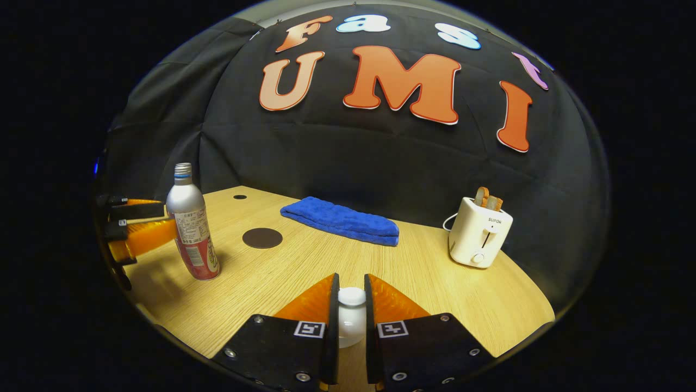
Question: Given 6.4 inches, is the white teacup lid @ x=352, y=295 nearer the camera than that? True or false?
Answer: True

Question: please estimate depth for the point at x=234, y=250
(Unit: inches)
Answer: 11.6 inches

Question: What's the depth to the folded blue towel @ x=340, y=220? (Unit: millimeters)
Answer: 499 millimeters

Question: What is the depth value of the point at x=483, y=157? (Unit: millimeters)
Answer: 419 millimeters

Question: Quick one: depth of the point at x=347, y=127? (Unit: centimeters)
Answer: 53.6 centimeters

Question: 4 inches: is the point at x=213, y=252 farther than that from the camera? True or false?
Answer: True

